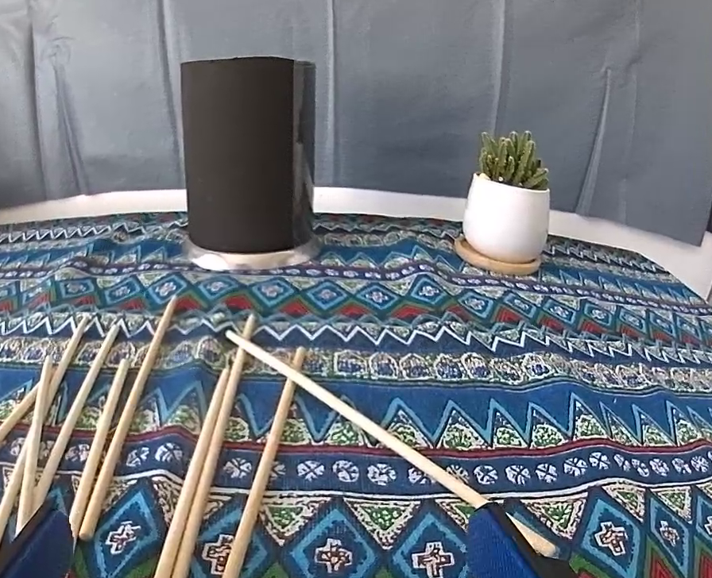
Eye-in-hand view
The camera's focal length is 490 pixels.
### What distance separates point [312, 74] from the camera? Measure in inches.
About 14.2 in.

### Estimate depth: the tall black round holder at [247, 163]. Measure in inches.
About 13.7 in.

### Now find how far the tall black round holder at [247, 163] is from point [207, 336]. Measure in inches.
About 5.7 in.

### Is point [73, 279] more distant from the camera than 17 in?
No.

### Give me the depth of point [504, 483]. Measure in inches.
About 7.3 in.

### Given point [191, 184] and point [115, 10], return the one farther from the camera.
Point [115, 10].

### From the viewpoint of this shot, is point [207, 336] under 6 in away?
No.

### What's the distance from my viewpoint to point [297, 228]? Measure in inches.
About 15.3 in.

